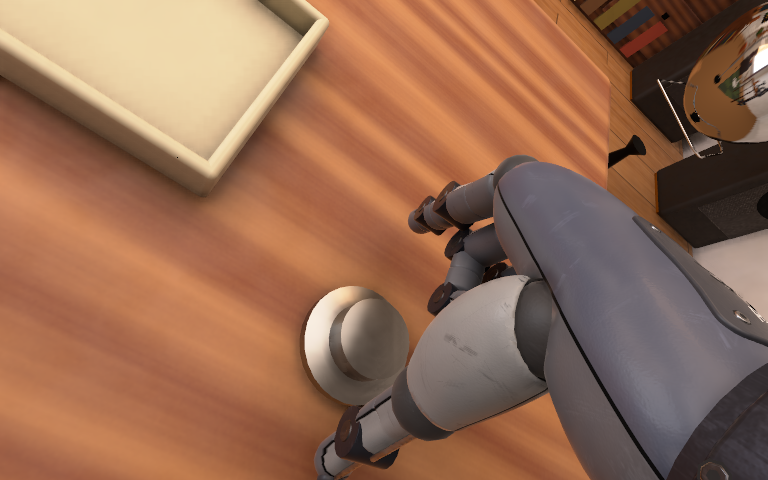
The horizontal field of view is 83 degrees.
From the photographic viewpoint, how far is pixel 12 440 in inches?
5.39

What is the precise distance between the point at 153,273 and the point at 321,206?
8.7cm

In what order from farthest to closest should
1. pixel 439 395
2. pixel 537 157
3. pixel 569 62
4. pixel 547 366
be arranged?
pixel 569 62, pixel 537 157, pixel 439 395, pixel 547 366

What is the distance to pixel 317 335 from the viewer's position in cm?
19.5

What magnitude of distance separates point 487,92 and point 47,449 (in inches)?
13.49

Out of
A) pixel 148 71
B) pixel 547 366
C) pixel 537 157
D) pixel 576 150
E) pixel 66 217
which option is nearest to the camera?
pixel 547 366

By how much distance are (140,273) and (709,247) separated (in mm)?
2834

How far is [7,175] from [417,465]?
210 millimetres

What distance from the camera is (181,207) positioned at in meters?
0.189

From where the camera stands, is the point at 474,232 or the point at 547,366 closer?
the point at 547,366

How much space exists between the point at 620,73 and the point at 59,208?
10.408 ft

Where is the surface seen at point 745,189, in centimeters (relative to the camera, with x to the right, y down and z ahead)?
(167.2, -23.4, 200.3)

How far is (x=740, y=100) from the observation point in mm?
1405

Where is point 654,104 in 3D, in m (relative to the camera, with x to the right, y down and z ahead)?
(1.617, -0.810, 2.588)

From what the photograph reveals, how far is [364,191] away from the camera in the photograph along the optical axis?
0.814 feet

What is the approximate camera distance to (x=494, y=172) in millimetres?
144

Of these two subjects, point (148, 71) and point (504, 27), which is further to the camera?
point (504, 27)

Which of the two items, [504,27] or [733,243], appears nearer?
[504,27]

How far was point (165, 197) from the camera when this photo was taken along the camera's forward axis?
18.7 centimetres

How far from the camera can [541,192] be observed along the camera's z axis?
0.371 ft

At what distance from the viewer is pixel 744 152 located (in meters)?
2.066

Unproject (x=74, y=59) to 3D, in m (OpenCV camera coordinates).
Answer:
(-0.129, -0.075, 0.181)

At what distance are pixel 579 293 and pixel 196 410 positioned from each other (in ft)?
0.486
